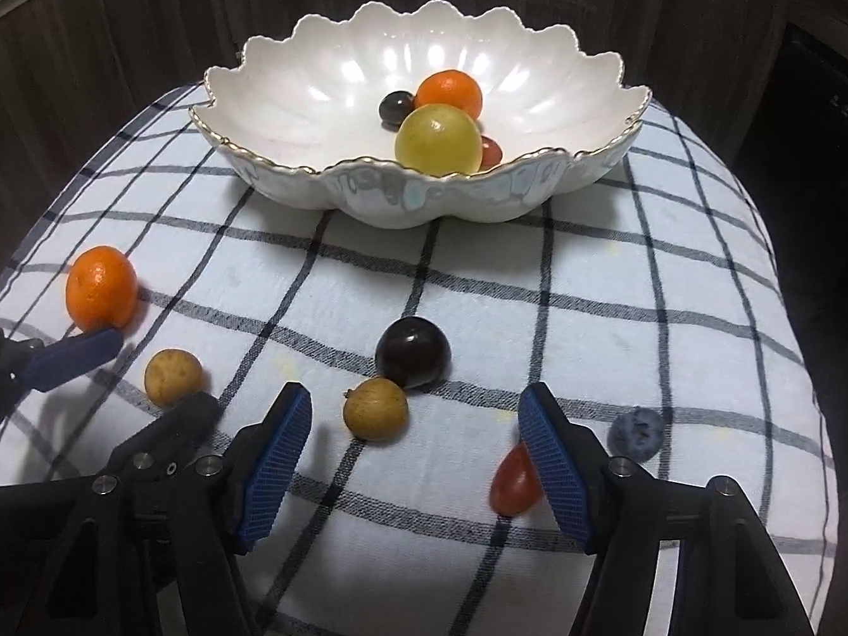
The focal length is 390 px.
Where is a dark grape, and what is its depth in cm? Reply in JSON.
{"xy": [412, 360], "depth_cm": 13.6}
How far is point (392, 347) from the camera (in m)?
0.138
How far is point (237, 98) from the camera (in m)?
0.221
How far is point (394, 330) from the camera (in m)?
0.141
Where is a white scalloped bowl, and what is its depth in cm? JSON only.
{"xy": [410, 206], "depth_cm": 15.0}
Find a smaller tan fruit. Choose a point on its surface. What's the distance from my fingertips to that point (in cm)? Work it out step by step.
Where the fingertips would meet: at (418, 390), depth ≈ 12.9 cm
Smaller tan fruit: at (375, 407), depth ≈ 12.5 cm
Ahead = object depth − fingertip depth = 12.5 − 12.9 = -0.4 cm
Right of the fingertips ≈ -1.4 cm
Down from the fingertips ≈ 0.4 cm
Total distance = √(ahead² + right² + down²) = √((-0.4)² + (-1.4)² + 0.4²) = 1.5 cm
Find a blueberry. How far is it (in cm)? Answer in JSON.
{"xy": [637, 434], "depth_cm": 11.7}
